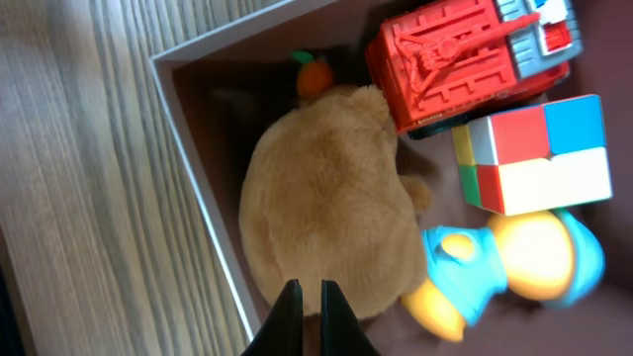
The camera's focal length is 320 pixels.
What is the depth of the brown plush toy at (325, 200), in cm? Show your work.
Actual size: about 9.2 cm
Edges: (284, 116), (379, 312)
Apparent size = sqrt((379 - 284)^2 + (312 - 116)^2) = 218 px
Depth = focal length * actual size / apparent size = 320 * 9.2 / 218 = 13.5 cm
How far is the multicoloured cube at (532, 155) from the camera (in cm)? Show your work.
Actual size: about 4.9 cm
Edges: (524, 108), (543, 209)
Apparent size = sqrt((543 - 524)^2 + (209 - 108)^2) = 103 px
Depth = focal length * actual size / apparent size = 320 * 4.9 / 103 = 15.2 cm
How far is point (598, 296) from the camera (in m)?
0.177
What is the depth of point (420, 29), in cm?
13.3
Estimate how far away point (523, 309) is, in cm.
19.6
